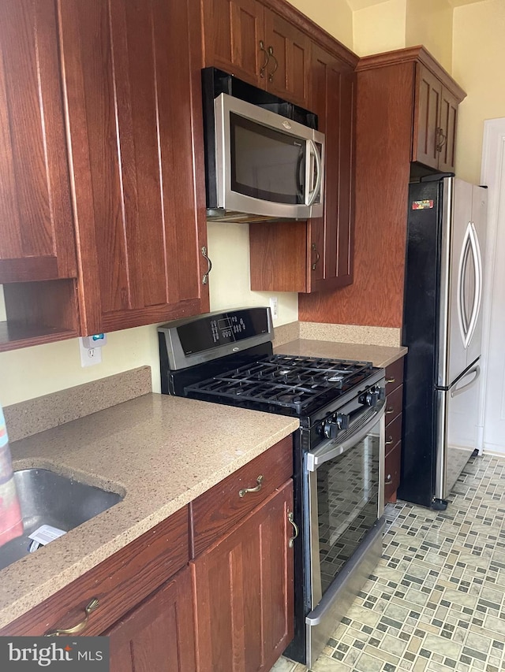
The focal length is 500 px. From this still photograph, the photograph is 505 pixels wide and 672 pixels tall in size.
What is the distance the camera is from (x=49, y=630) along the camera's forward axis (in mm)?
900

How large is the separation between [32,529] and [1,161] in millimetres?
918

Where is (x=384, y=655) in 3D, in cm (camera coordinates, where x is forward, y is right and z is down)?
(179, 48, 115)

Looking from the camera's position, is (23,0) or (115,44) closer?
(23,0)

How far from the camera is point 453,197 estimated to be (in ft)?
8.09

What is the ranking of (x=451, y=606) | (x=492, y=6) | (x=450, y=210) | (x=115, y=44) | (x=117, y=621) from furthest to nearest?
(x=492, y=6)
(x=450, y=210)
(x=451, y=606)
(x=115, y=44)
(x=117, y=621)

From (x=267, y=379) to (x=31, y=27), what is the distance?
1409mm

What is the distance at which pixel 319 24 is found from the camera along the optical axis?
2564 millimetres

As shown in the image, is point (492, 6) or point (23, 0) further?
point (492, 6)

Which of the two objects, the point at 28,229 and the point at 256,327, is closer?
the point at 28,229

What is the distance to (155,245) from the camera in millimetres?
1483

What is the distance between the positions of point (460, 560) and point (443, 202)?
1.72 metres

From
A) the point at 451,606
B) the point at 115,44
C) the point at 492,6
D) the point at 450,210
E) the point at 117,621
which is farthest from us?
the point at 492,6

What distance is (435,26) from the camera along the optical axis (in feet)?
9.89

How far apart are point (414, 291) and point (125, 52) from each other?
185 centimetres

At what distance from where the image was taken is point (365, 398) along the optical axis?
6.72ft

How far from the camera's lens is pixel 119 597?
1032mm

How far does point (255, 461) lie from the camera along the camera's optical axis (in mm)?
1446

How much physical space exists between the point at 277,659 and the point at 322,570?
327mm

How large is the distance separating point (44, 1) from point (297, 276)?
1.56 m

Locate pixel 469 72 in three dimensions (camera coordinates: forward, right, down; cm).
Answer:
(322, 140, -171)

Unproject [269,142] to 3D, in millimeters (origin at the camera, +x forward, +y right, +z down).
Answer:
(1820, 62, -708)

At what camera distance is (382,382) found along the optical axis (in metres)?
2.25
